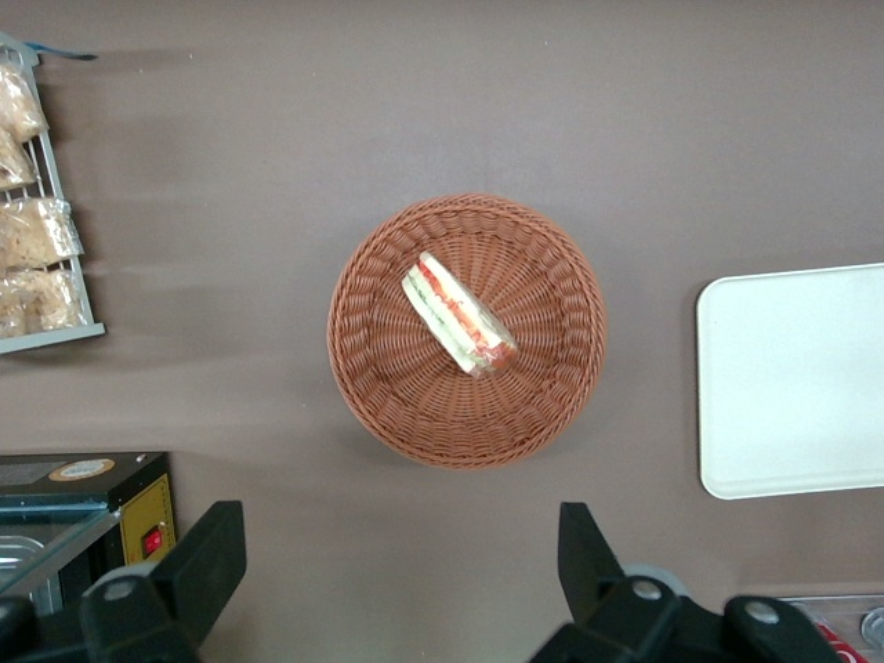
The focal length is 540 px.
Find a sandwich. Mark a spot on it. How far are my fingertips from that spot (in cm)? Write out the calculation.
Where the fingertips would meet: at (405, 510), depth ~ 16.3 cm
Sandwich: at (457, 318), depth ~ 51.8 cm
Forward = object depth - fingertip depth = 51.8 - 16.3 = 35.5 cm
Right of the fingertips ~ 2.4 cm
Down from the fingertips ~ -7.2 cm
Total distance = sqrt(forward**2 + right**2 + down**2) = sqrt(35.5**2 + 2.4**2 + (-7.2)**2) = 36.3 cm
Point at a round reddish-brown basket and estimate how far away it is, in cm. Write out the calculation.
Position in the image: (373, 373)
Opposite edges: (328, 331), (605, 331)
Size in pixels = 605 - 328 = 277 px
Actual size ~ 29.2 cm
Depth = focal length * actual size / size in pixels = 540 * 29.2 / 277 = 56.9 cm
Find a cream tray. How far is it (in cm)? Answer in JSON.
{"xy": [794, 379], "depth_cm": 61.9}
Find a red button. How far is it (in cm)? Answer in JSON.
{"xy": [154, 542], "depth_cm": 60.4}
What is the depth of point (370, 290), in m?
0.59
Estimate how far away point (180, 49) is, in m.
0.58
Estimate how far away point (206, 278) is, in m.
0.61
